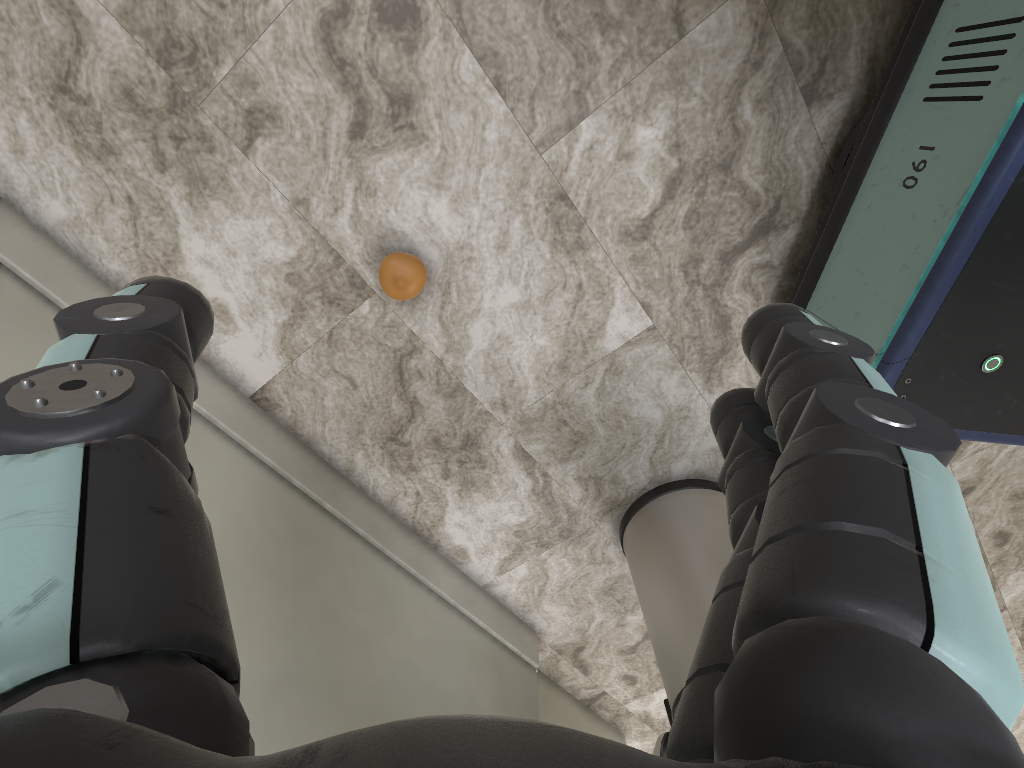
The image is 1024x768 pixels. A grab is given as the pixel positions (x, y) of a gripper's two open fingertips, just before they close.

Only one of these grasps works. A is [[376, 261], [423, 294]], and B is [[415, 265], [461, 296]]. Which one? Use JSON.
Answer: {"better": "A", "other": "finger_hits_object"}

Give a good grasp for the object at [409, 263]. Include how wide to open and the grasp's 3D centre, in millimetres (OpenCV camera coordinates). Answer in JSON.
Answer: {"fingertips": [[375, 259], [429, 290]], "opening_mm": 84, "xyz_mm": [-153, -152, 686]}

